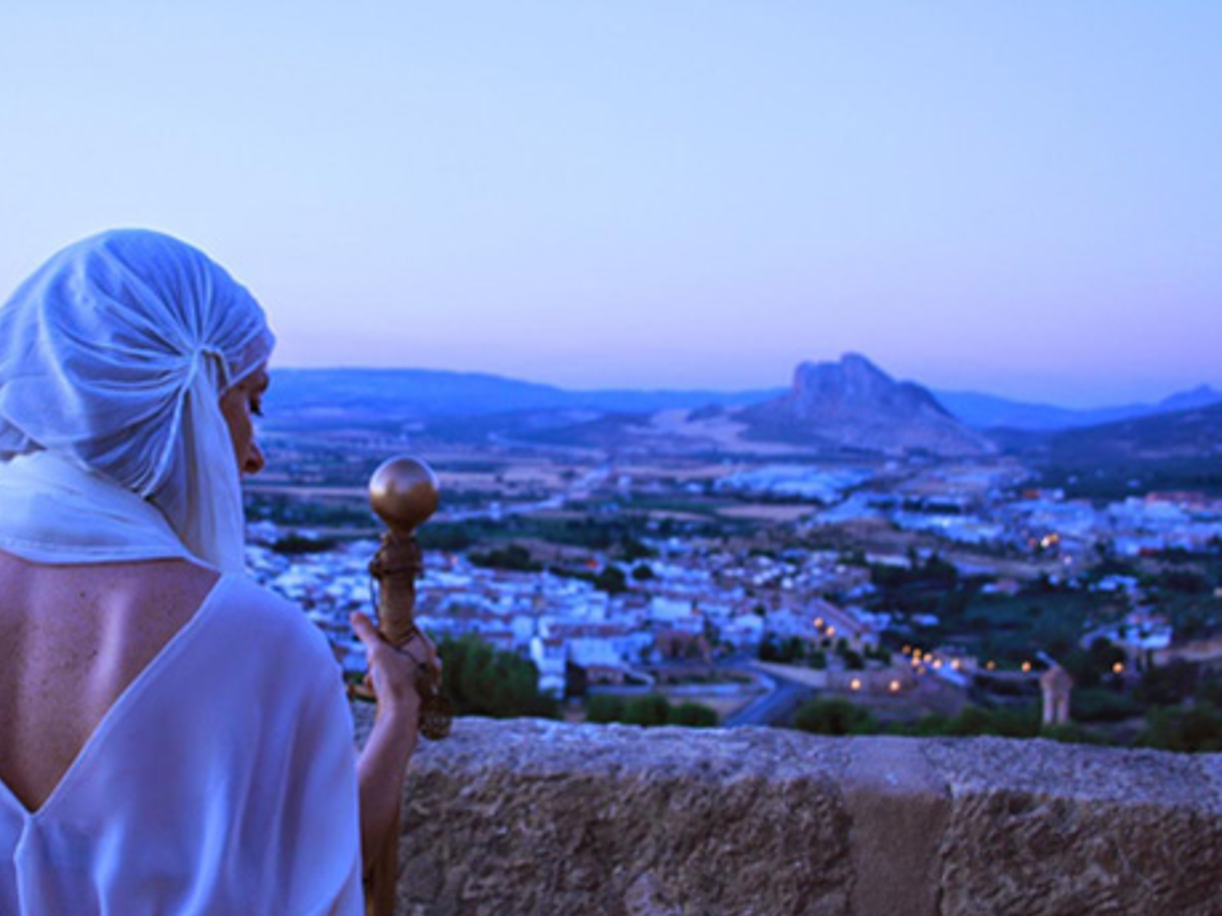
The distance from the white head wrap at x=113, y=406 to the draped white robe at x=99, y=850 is 1 foot.
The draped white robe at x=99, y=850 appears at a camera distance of 4 feet.
